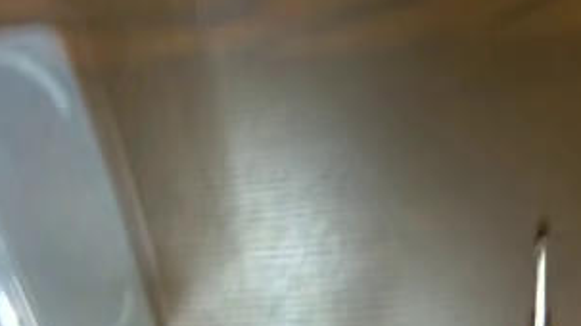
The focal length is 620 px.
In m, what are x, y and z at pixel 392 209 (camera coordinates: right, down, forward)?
(0.046, 0.021, 0.277)

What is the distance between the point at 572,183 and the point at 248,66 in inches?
5.79

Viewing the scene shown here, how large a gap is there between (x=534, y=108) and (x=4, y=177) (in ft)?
0.785

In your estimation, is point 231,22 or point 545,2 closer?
point 545,2

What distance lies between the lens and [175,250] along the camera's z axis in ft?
1.009

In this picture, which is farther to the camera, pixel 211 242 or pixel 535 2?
pixel 211 242

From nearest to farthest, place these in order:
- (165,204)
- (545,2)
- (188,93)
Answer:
(545,2)
(188,93)
(165,204)

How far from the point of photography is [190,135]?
28.4 centimetres

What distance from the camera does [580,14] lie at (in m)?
0.231

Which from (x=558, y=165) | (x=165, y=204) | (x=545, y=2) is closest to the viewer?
(x=545, y=2)

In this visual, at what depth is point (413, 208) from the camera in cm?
27.5

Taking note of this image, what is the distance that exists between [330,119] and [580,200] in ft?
0.378

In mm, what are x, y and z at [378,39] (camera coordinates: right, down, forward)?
(36, -49, 251)

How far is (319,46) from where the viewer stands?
25.8 cm

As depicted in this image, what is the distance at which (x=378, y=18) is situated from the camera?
248 mm

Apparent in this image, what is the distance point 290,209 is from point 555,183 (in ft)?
0.390

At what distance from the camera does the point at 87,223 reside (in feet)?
1.022

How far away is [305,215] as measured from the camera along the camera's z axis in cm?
28.7

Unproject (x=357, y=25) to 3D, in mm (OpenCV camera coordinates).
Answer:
(28, -54, 251)

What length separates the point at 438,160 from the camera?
26.4 centimetres

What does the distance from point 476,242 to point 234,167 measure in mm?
114

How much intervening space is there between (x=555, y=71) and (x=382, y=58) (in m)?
0.070

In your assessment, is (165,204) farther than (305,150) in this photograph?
Yes
